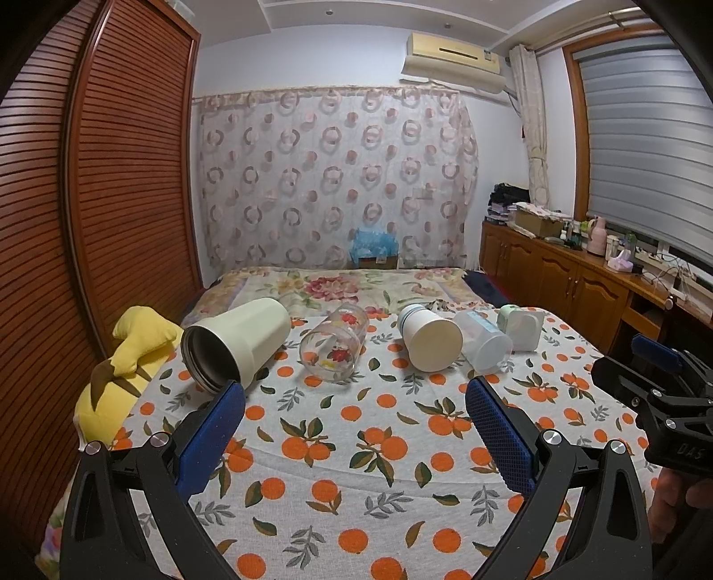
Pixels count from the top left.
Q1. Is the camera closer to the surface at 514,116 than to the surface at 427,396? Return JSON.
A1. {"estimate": false}

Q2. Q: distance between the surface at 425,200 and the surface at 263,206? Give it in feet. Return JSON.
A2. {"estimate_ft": 4.4}

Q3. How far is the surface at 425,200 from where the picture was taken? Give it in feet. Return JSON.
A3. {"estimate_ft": 6.9}

